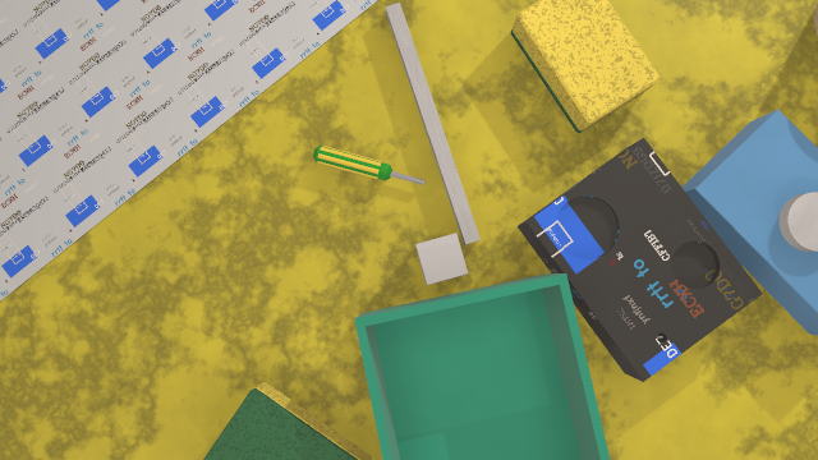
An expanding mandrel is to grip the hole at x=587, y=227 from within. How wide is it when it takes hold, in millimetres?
51 mm.
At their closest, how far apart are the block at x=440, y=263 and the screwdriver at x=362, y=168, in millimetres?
48 mm.
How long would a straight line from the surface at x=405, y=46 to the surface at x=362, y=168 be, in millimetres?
113 mm.
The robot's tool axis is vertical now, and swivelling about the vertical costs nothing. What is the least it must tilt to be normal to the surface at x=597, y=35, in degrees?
0 deg.
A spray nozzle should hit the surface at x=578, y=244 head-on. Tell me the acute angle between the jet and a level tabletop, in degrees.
90 deg.
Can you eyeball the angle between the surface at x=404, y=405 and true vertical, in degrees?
90 deg.
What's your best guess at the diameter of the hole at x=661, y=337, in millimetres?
8 mm.
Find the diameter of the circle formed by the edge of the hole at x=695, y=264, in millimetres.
38 mm.
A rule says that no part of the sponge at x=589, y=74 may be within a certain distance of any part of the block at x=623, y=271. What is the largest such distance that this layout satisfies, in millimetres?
33 mm.
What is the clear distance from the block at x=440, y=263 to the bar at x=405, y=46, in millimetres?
6 mm.
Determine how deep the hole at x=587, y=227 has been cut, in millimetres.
4 mm.
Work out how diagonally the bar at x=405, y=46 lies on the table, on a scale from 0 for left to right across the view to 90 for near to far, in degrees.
72 deg.
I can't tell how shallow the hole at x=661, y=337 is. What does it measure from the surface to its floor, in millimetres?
7 mm.
